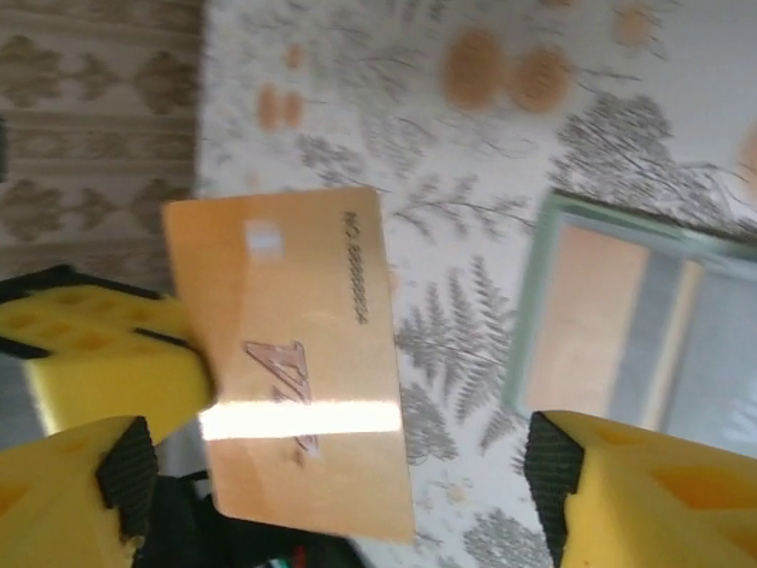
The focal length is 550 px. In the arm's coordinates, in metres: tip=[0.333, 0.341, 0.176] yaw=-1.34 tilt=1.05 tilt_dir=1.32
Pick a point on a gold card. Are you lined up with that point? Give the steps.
Gold card: at (289, 342)
Where the gripper would land if lowered straight down: (744, 323)
Gap right in the image: about -0.036 m
Gap up in the image: about 0.009 m, after correcting for the viewing angle (in raw pixels, the point is below the landing spot)
Image right, in the arm's axes = (cos(yaw), sin(yaw)) = (cos(-1.34), sin(-1.34)) = (0.229, -0.973)
Image up, in the arm's axes = (-sin(yaw), cos(yaw)) = (0.973, 0.229)
Move = gap right * image right + gap up * image up = -0.036 * (0.229, -0.973) + 0.009 * (0.973, 0.229) = (0.001, 0.037) m
Target = tip + move = (0.333, 0.341) + (0.001, 0.037) = (0.334, 0.378) m
Distance to move = sqrt(0.001^2 + 0.037^2) = 0.037 m
Lined up (within 0.02 m)? 0.037 >= 0.02, so no
